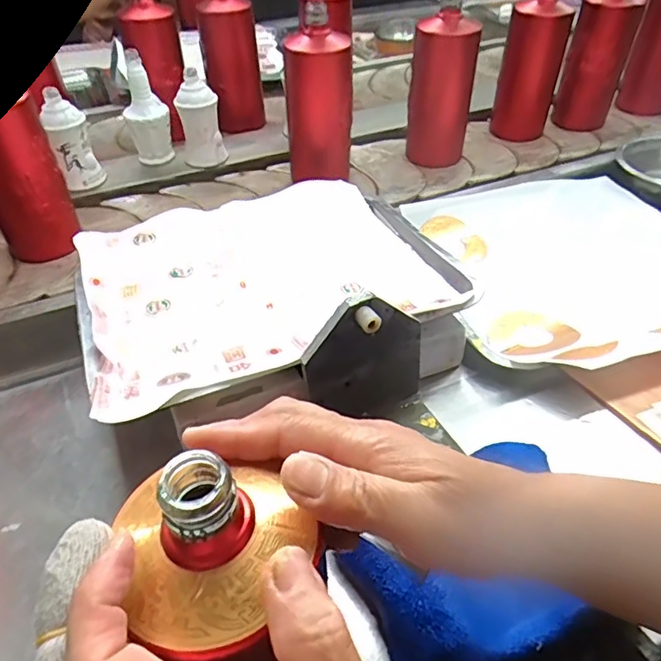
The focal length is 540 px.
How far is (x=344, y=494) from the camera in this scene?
0.195 m

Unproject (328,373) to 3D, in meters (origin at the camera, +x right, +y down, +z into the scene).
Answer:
(-0.001, 0.033, 0.409)

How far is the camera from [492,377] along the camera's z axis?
1.673 feet

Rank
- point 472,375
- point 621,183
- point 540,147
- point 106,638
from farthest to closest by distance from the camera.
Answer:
point 540,147 → point 621,183 → point 472,375 → point 106,638

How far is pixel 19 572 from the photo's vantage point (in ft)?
1.265

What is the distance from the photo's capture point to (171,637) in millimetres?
178

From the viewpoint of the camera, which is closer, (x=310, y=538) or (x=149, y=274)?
(x=310, y=538)

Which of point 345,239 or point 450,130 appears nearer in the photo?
point 345,239

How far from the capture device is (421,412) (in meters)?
0.463

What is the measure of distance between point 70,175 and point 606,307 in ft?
2.430

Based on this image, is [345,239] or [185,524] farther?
[345,239]

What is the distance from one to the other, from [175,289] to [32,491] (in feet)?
0.705

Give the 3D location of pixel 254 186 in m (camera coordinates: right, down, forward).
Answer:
(-0.105, -0.199, 0.750)

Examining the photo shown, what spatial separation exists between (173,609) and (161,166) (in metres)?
0.701

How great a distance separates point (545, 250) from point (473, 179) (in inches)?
5.49

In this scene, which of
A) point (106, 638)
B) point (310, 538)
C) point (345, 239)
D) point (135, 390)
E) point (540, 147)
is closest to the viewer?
point (106, 638)

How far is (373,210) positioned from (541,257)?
26.3 cm

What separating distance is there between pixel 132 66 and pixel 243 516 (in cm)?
70.7

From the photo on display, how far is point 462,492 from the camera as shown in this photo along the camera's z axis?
0.201m

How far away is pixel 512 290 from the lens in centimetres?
78.3

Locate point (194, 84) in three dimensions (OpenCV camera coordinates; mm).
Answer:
(-181, -327, 720)

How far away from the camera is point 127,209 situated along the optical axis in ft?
2.337

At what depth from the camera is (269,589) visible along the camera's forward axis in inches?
7.02
